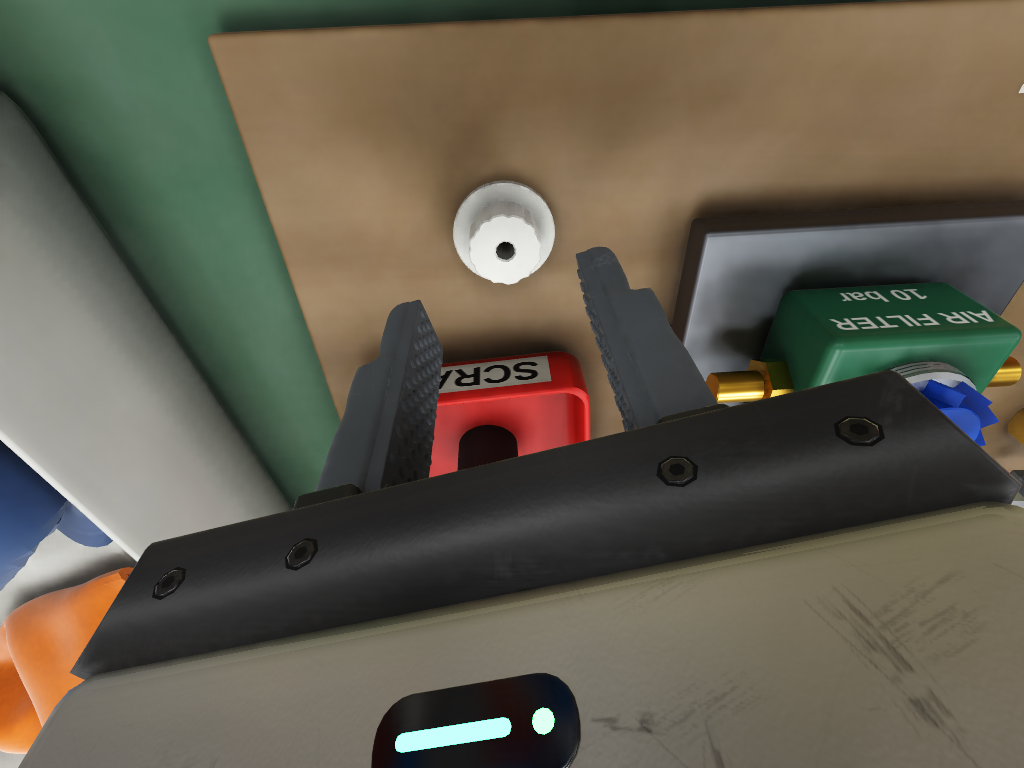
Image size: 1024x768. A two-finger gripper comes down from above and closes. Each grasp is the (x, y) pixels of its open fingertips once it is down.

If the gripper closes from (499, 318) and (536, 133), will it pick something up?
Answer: Yes

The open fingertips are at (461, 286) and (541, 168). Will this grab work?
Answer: Yes

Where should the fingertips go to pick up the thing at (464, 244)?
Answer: [[438, 225], [567, 232]]

